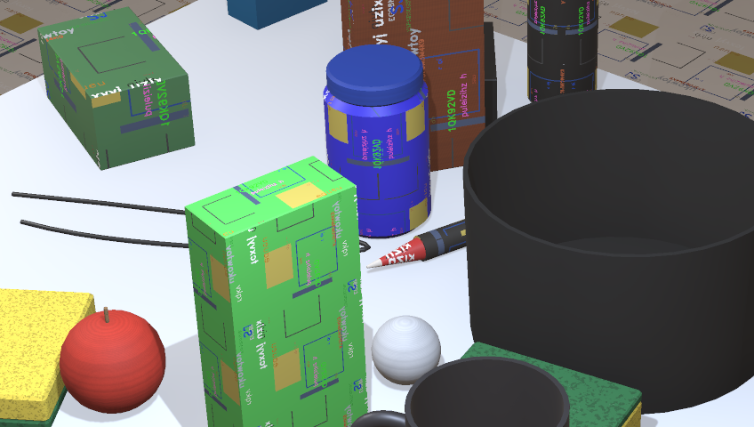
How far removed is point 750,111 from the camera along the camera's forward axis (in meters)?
2.968

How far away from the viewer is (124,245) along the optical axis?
4.482ft

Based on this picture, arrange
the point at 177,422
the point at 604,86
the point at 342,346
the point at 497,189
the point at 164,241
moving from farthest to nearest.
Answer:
the point at 604,86
the point at 164,241
the point at 497,189
the point at 177,422
the point at 342,346

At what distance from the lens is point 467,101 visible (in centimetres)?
141.1

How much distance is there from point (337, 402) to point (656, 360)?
0.191m

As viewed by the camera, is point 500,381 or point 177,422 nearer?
point 500,381

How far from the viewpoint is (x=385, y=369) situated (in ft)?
3.937

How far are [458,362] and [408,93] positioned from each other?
283 mm

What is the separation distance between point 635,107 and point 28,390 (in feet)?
1.411

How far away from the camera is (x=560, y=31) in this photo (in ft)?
4.784

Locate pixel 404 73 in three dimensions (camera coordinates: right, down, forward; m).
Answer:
(0.018, -0.093, 1.311)

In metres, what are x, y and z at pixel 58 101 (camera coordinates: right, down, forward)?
(-0.245, -0.086, 1.521)

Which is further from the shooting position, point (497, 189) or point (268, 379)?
point (497, 189)

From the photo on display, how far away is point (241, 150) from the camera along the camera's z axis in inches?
57.91

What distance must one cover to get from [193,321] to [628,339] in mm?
297

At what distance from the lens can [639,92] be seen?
128.6cm

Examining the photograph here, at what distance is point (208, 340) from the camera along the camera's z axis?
3.596ft
